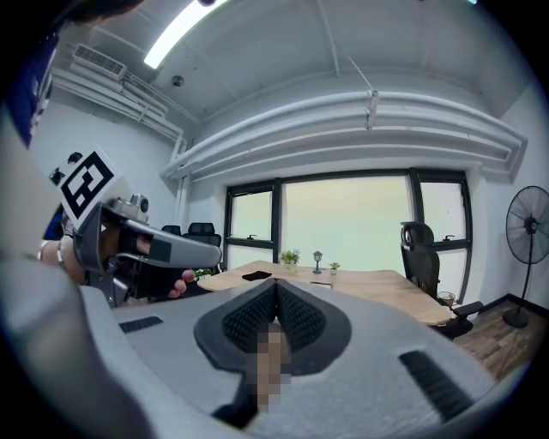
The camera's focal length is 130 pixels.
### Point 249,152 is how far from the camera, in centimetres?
Approx. 146.7 centimetres

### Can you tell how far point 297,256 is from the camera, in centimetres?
Approx. 101.2 centimetres

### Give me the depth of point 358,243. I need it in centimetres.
Approx. 127.8 centimetres

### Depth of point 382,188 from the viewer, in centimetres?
Approx. 121.4 centimetres

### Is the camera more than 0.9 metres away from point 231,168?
Yep

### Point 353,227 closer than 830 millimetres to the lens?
Nope

